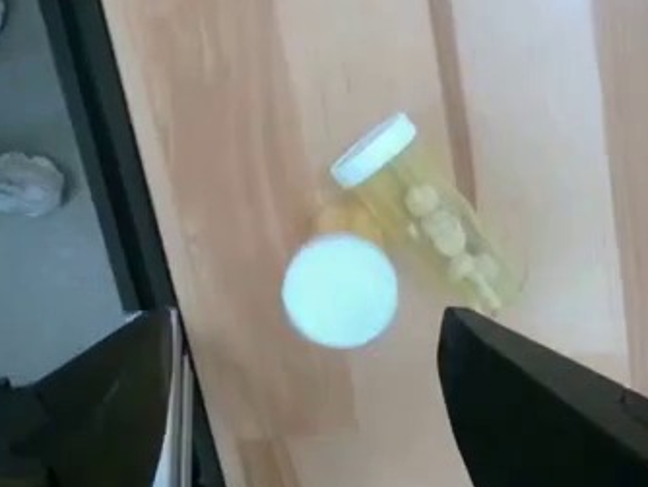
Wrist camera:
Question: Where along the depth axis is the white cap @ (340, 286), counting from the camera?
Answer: Approximately 14.4 centimeters

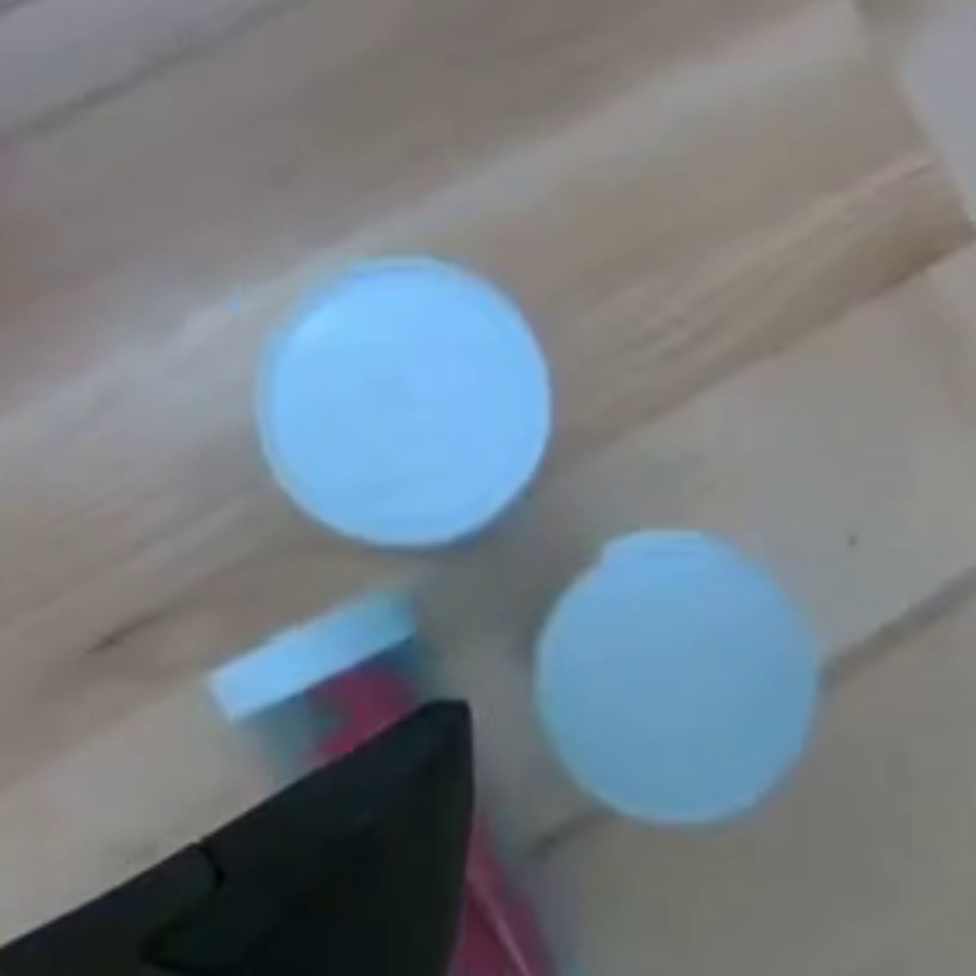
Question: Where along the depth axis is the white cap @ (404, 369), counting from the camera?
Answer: Approximately 10.0 centimeters

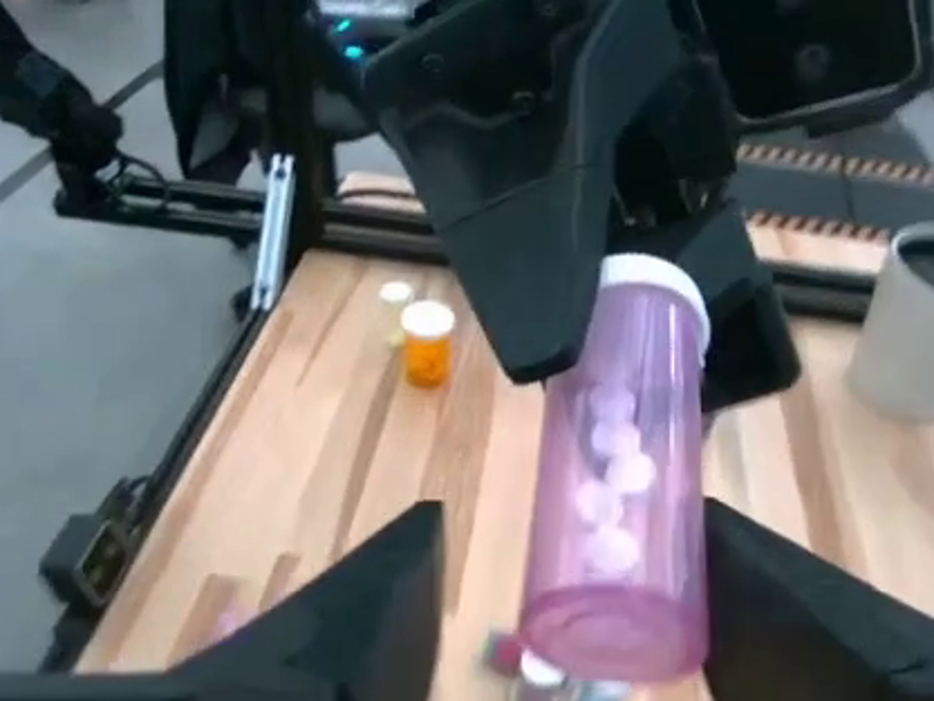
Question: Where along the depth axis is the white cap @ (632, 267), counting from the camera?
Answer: Approximately 12.2 centimeters

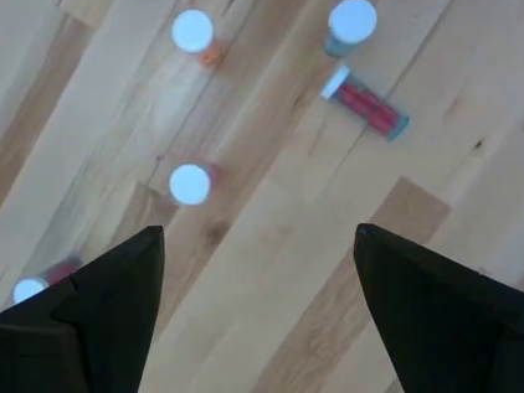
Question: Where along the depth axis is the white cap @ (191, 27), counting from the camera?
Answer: Approximately 25.2 centimeters

